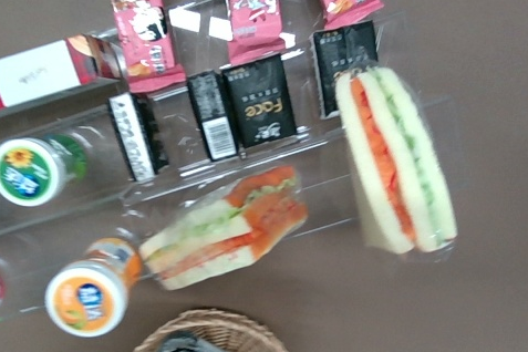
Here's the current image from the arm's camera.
(1) If someone behind the camera can't find the paler wedge at (401, 162), should I say check to the right or left of the orange-capped cup at (86, 299)?
Solution: right
(2) If I crop a thin strip at a time from the right side, which of the paler wedge at (401, 162) or the orange-capped cup at (86, 299) stays in the picture longer?
Solution: the orange-capped cup
